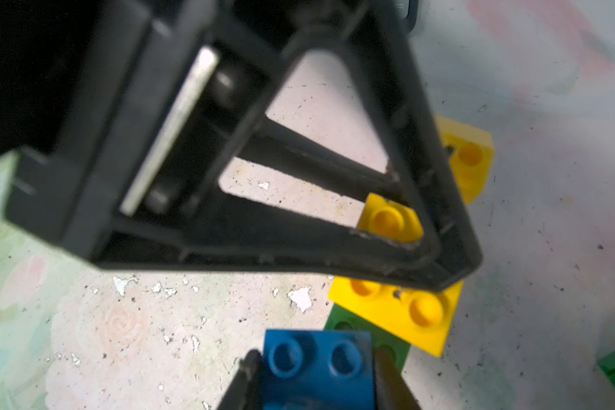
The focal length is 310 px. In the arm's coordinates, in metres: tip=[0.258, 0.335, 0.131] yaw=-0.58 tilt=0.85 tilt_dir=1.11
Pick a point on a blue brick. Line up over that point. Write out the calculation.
Blue brick: at (317, 379)
Where the gripper would land: (311, 362)
Offset right in the image ≈ 0.004 m
Offset up in the image ≈ -0.002 m
Image right, in the arm's axes = (cos(yaw), sin(yaw)) = (cos(-0.58), sin(-0.58)) = (0.836, -0.548)
Image up, in the arm's axes = (-sin(yaw), cos(yaw)) = (0.548, 0.836)
Move = offset right × image right + offset up × image up = 0.004 × (0.836, -0.548) + (-0.002) × (0.548, 0.836) = (0.002, -0.004) m
Goal = tip + move = (0.258, 0.335) + (0.002, -0.004) = (0.260, 0.331) m
Distance to move = √(0.002² + (-0.004)²) = 0.004 m
Lined up to begin with (within 0.02 m)? 0.004 < 0.02, so yes
